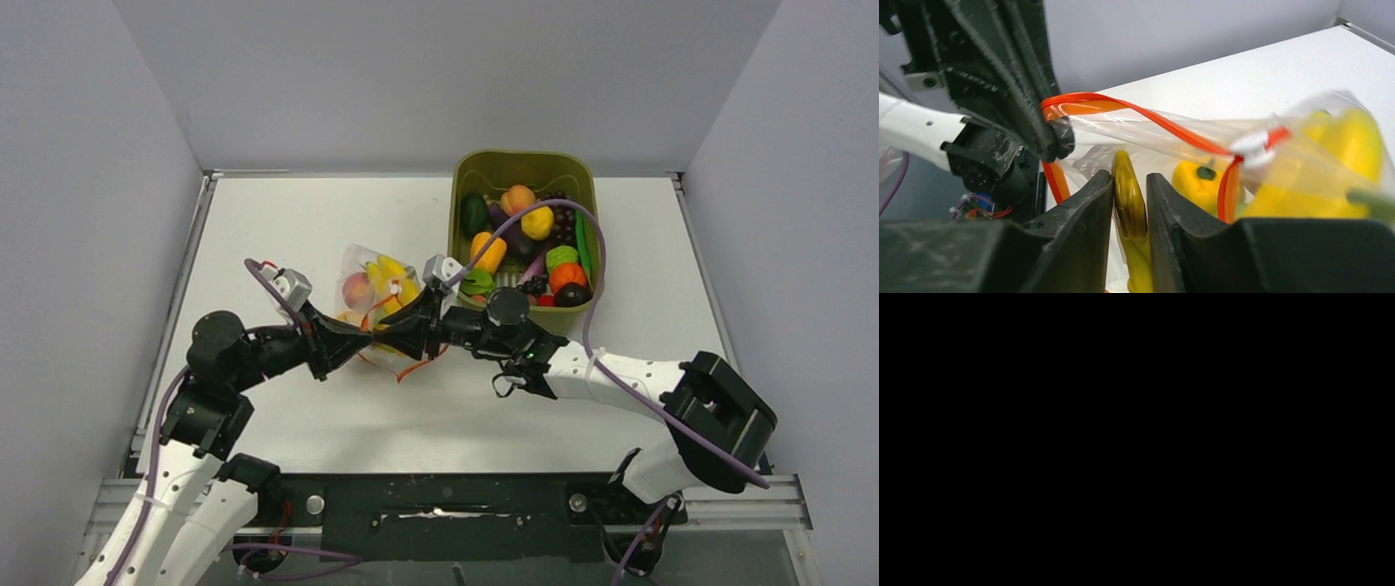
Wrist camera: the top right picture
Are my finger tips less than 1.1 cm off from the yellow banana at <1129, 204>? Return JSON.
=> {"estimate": false}
